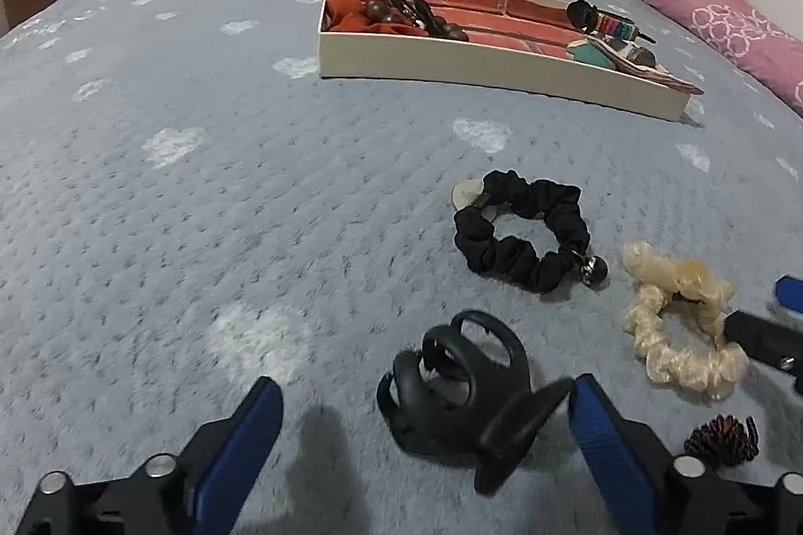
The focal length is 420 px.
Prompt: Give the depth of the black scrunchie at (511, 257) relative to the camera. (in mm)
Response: around 168mm

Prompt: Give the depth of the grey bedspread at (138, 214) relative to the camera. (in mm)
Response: around 171mm

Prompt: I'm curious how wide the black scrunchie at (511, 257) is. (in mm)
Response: around 60mm

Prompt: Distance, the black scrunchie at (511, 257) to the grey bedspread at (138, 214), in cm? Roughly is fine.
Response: around 18cm

